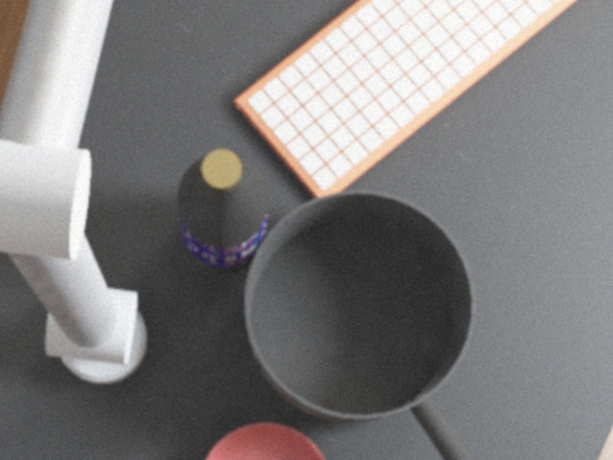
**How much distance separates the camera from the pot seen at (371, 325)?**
roughly 1.56 m

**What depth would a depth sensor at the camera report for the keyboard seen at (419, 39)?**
roughly 1.59 m

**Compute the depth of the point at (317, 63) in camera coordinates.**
roughly 1.59 m

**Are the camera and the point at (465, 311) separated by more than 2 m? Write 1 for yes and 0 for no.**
0

